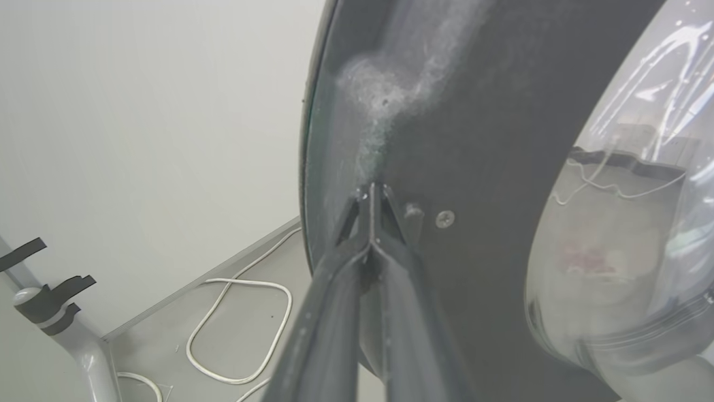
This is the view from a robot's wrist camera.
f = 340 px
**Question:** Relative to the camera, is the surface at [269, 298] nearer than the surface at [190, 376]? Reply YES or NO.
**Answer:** NO

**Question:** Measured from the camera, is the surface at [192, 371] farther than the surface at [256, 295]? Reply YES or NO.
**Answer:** NO

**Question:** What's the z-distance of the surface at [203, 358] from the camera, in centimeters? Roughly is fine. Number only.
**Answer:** 79

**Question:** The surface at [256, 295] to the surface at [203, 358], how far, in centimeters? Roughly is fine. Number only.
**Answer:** 18

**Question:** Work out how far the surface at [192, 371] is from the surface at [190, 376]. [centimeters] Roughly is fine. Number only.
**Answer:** 1

